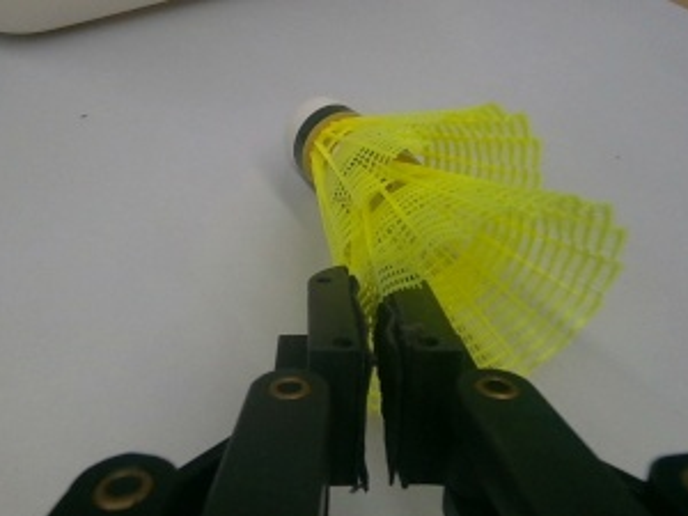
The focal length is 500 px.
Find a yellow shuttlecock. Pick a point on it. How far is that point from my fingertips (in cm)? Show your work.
Where the fingertips would meet: pixel (359, 304), depth ≈ 11.2 cm
Yellow shuttlecock: pixel (411, 207), depth ≈ 11.6 cm
Forward = object depth - fingertip depth = 11.6 - 11.2 = 0.4 cm
Right of the fingertips ≈ 1.2 cm
Down from the fingertips ≈ -2.2 cm
Straight-line distance = √(forward² + right² + down²) = √(0.4² + 1.2² + (-2.2)²) = 2.5 cm
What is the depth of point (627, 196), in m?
0.18
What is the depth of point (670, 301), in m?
0.16
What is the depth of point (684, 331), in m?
0.15
